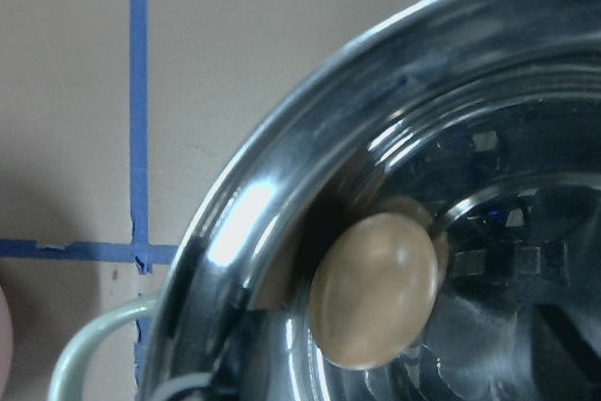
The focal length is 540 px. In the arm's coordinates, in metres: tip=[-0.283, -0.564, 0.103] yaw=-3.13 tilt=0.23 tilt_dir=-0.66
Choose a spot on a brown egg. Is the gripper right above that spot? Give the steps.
Brown egg: at (373, 289)
Going straight down, the gripper lands at: (405, 302)
Error right in the image ≈ -0.011 m
Error up in the image ≈ 0.005 m
Image right, in the arm's axes = (cos(yaw), sin(yaw)) = (cos(-3.13), sin(-3.13)) = (-1.000, -0.012)
Image up, in the arm's axes = (-sin(yaw), cos(yaw)) = (0.012, -1.000)
Move = error right * image right + error up * image up = -0.011 * (-1.000, -0.012) + 0.005 * (0.012, -1.000) = (0.011, -0.005) m
Goal = tip + move = (-0.283, -0.564) + (0.011, -0.005) = (-0.272, -0.569) m
Distance to move = sqrt(0.011^2 + (-0.005)^2) = 0.012 m
Lined up (within 0.02 m)? 0.012 < 0.02, so yes
